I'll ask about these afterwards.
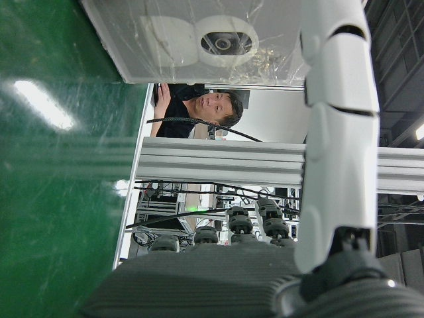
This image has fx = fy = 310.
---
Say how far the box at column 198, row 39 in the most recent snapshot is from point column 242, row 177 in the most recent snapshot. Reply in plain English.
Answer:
As the crow flies, the box at column 198, row 39 in the most recent snapshot to point column 242, row 177 in the most recent snapshot is 10.7 inches.
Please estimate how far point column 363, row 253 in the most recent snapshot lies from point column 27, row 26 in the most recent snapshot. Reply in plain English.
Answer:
As the crow flies, point column 363, row 253 in the most recent snapshot to point column 27, row 26 in the most recent snapshot is 5.9 inches.
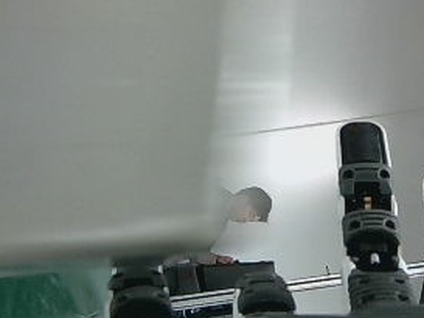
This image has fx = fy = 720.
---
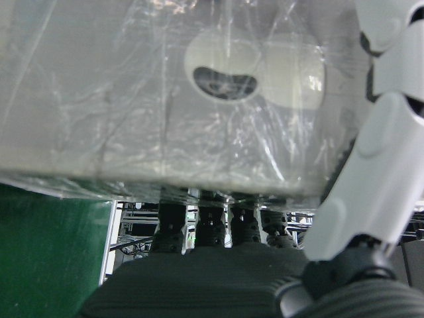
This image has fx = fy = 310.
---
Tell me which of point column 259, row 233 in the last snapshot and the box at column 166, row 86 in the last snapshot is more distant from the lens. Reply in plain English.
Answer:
Comparing point column 259, row 233 in the last snapshot with the box at column 166, row 86 in the last snapshot, the object at greater depth is point column 259, row 233 in the last snapshot.
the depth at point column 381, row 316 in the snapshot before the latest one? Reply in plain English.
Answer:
In camera coordinates, point column 381, row 316 in the snapshot before the latest one has a depth of 5.2 inches.
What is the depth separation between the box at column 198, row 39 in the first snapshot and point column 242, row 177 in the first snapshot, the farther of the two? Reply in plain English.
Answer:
The range offset of point column 242, row 177 in the first snapshot beyond the box at column 198, row 39 in the first snapshot is 9.7 inches.
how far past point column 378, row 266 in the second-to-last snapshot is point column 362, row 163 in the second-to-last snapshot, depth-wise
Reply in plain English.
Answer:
Taking point column 378, row 266 in the second-to-last snapshot as the reference, point column 362, row 163 in the second-to-last snapshot is farther away by 1.4 inches.
